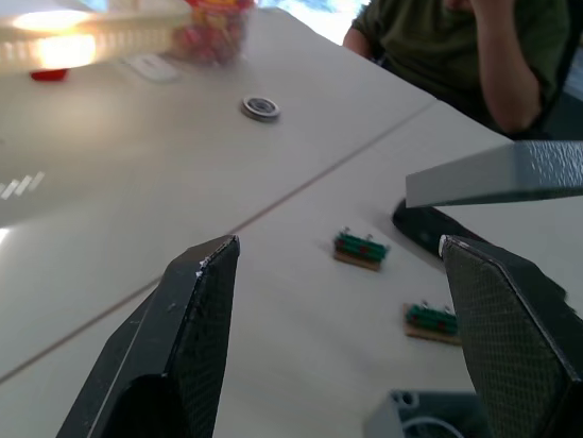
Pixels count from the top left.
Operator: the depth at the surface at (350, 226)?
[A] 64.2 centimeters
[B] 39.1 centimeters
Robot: B
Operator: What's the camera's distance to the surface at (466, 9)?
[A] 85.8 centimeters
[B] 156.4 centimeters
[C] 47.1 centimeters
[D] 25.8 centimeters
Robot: A
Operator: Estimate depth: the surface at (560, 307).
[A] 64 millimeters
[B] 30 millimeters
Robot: A
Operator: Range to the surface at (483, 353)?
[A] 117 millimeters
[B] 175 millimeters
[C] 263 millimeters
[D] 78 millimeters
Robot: D
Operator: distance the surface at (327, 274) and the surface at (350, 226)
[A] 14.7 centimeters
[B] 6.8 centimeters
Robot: B
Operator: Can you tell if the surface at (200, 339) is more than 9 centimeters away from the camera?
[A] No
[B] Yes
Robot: A
